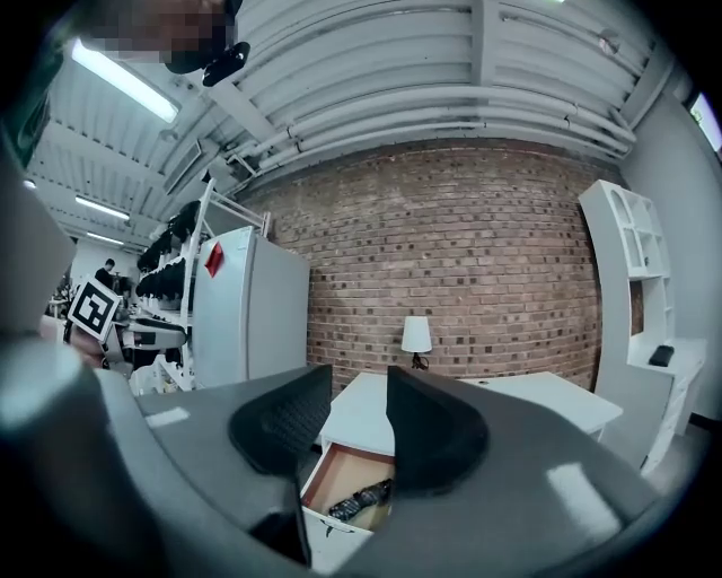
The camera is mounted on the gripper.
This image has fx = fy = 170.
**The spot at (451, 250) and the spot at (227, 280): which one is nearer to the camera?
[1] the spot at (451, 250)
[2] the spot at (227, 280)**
2

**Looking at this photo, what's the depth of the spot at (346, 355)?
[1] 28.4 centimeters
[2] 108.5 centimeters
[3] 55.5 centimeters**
2

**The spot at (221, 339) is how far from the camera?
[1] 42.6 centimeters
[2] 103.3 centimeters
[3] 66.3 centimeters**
3

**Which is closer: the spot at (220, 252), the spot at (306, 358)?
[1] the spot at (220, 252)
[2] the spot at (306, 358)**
1

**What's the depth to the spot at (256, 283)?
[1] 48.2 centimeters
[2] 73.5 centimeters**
2

